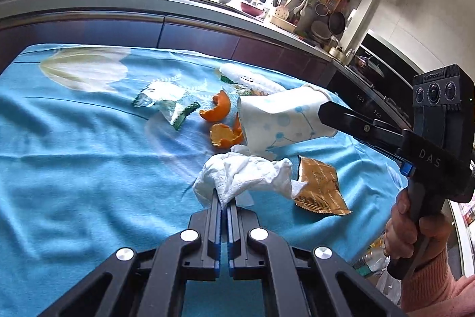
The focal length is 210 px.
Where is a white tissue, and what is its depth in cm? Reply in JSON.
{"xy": [233, 173], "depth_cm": 11.8}
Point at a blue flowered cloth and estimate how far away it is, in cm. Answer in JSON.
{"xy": [62, 173], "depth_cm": 13.7}
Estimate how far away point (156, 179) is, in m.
0.179
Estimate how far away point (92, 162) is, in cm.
16.0
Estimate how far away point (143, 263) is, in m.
0.067
